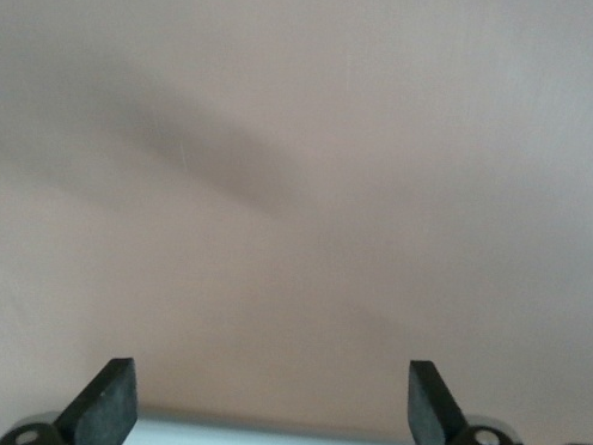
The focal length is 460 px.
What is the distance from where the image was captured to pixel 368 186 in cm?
28.6

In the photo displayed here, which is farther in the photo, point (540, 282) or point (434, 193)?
point (540, 282)

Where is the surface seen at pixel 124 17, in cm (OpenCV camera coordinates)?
(-9.4, -11.2, 25.1)

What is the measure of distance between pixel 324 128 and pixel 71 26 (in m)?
0.15

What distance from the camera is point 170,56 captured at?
0.26 metres

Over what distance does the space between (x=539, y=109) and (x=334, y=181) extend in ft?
0.41

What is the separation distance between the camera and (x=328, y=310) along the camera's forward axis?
0.32 m

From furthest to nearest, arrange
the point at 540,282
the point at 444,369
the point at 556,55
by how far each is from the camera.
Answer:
the point at 444,369
the point at 540,282
the point at 556,55

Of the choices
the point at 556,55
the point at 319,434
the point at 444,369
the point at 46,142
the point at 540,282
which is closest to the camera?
the point at 556,55

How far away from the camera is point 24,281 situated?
32.1cm

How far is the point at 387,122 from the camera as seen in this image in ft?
0.89

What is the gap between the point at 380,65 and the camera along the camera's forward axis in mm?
257

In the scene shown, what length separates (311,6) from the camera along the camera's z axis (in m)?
0.25

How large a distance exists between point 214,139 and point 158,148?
1.39 inches

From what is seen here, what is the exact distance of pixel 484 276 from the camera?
0.31 meters

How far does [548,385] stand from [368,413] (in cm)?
13.6

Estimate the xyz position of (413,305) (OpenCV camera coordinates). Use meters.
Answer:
(0.081, 0.057, 0.321)

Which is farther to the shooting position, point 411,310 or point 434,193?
point 411,310

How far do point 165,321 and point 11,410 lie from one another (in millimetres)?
159

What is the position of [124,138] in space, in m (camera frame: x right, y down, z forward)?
(-0.103, -0.051, 0.278)

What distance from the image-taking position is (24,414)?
37.0cm

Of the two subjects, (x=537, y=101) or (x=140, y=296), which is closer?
(x=537, y=101)

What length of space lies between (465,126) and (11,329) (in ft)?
1.12
